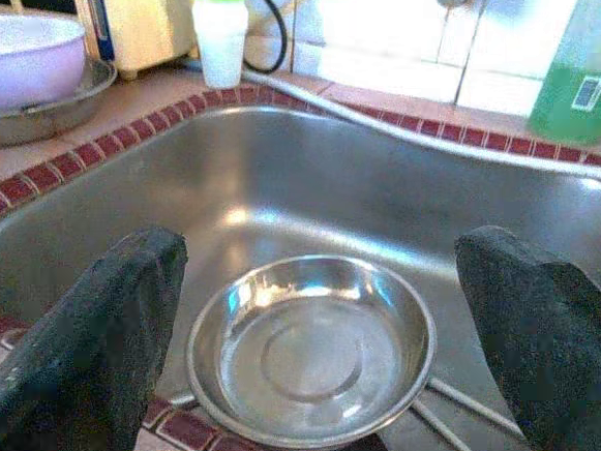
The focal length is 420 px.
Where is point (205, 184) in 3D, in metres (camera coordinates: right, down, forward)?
(-0.100, -0.043, 0.432)

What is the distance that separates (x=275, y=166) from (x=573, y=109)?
0.279 meters

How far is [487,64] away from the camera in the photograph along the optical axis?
416mm

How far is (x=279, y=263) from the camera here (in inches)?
13.46

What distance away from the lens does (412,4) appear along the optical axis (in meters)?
0.414

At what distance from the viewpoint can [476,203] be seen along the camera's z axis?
38.3 centimetres

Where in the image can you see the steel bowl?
(313, 347)

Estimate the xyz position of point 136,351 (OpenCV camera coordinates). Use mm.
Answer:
(-28, 21, 70)

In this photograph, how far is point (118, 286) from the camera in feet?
0.225

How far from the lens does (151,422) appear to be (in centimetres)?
14.5

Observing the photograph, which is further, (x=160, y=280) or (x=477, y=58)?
(x=477, y=58)

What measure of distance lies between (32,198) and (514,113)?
0.440 metres

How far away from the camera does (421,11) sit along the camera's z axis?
0.415m

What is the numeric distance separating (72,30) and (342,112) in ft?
0.826

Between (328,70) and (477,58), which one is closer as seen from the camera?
(477,58)

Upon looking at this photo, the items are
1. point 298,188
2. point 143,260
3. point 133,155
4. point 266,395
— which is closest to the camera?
point 143,260

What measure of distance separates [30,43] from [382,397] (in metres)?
0.405

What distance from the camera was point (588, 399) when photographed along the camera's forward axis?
0.204ft
